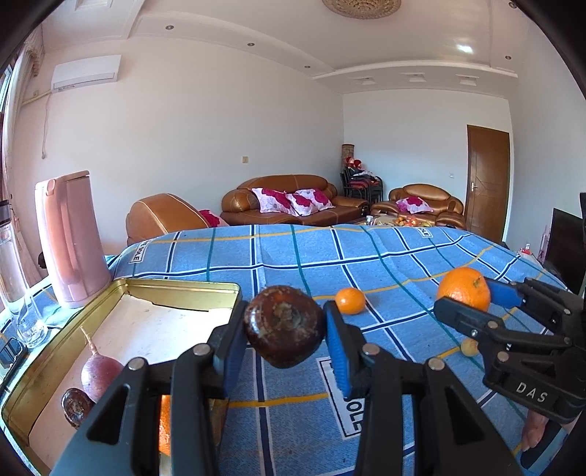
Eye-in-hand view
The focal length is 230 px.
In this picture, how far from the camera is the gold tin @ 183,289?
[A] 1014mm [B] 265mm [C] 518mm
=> [B]
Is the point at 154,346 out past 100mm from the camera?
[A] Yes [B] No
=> [A]
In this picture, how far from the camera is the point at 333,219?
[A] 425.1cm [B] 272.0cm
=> [B]
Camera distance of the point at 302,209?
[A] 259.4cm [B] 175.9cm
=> [A]
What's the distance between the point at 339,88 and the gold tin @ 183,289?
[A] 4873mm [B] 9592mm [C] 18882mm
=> [A]
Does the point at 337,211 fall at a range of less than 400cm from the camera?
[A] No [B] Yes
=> [B]
